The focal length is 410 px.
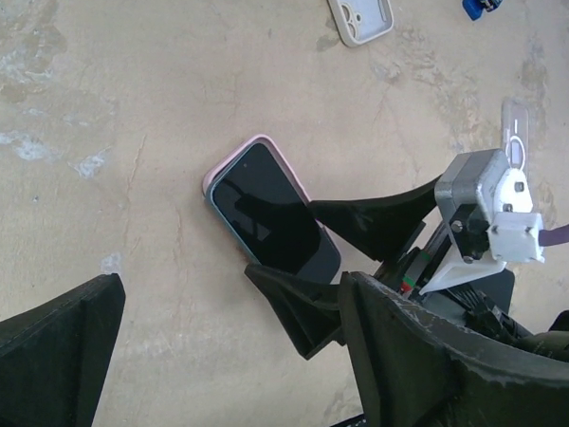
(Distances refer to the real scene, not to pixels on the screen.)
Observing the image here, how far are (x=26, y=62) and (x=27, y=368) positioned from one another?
23.3 cm

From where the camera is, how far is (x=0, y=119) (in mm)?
235

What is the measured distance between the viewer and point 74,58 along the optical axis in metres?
0.259

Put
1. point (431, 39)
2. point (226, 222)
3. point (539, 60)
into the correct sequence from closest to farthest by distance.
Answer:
1. point (226, 222)
2. point (431, 39)
3. point (539, 60)

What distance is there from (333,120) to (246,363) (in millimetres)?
237

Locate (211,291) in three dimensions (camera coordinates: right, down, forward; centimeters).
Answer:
(-5.9, 6.2, 32.3)

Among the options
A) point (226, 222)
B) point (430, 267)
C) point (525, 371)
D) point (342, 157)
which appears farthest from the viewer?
point (342, 157)

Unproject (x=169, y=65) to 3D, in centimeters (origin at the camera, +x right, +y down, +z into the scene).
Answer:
(-8.7, -11.1, 29.8)

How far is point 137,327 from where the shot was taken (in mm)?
287

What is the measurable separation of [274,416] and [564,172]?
0.632 m

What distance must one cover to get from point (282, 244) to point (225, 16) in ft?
0.632

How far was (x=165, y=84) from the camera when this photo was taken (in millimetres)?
297

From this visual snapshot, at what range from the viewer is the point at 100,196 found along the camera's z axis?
0.890 ft

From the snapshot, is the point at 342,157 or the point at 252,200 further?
the point at 342,157

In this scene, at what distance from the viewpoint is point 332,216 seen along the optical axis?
349 millimetres

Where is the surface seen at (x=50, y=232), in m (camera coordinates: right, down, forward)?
(-0.152, 0.012, 0.253)

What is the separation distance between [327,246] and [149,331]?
6.86 inches

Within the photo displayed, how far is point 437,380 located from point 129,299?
25.1cm

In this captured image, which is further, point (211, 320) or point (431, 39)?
point (431, 39)

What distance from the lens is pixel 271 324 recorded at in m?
0.358

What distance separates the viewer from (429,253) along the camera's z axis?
0.809 feet

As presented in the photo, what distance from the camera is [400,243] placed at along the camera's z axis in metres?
0.321

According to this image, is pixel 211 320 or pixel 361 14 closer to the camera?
pixel 211 320
